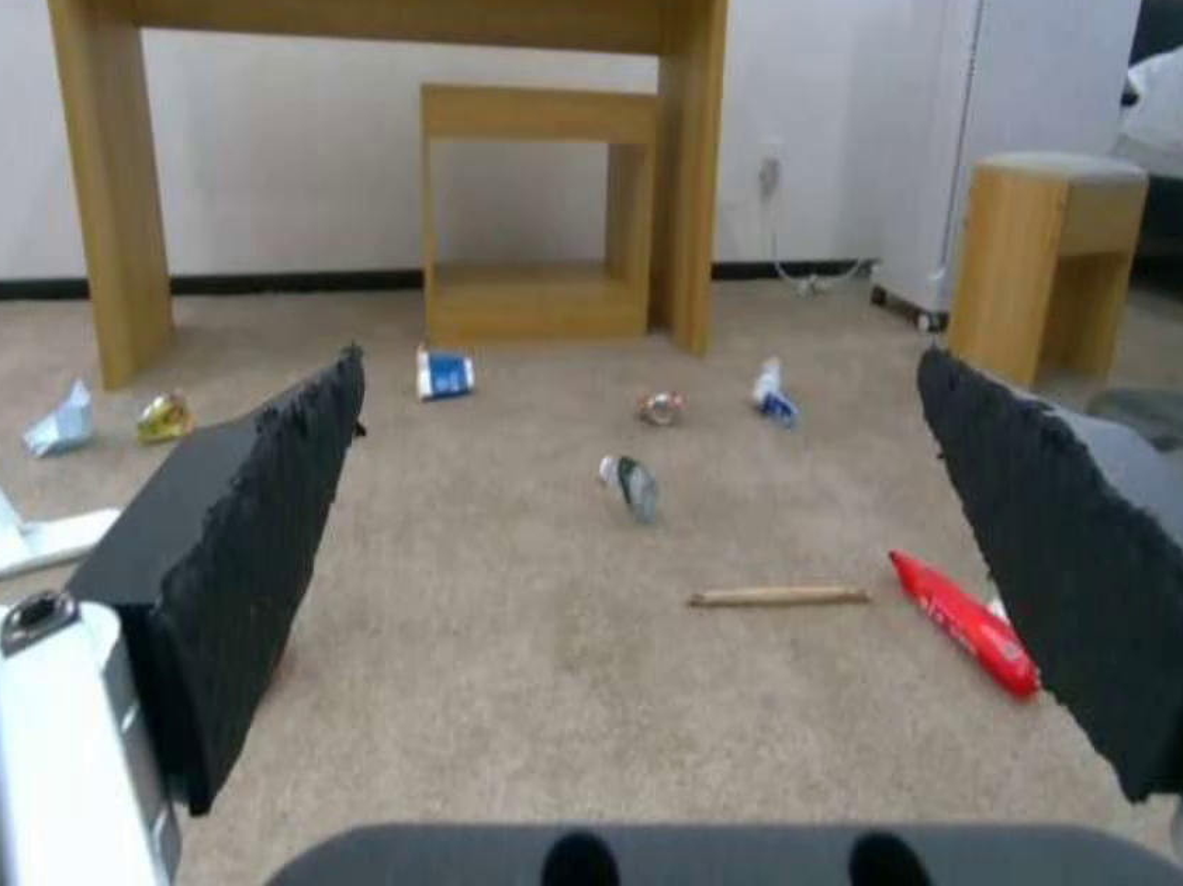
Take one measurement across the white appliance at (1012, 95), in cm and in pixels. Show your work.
Physical span ≈ 58.2 cm
Edges: (909, 80), (1119, 112)
Apparent span = √((1119 - 909)² + (112 - 80)²) = 212 px
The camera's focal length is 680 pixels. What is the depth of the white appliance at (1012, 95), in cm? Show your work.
Depth = focal length · physical span / apparent span = 680 · 58.2 / 212 = 186.7 cm
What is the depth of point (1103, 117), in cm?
189.4
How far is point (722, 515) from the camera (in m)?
1.093
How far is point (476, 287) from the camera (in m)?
1.820
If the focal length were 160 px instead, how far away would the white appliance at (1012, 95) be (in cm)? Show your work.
Depth = focal length · physical span / apparent span = 160 · 58.2 / 212 = 43.9 cm
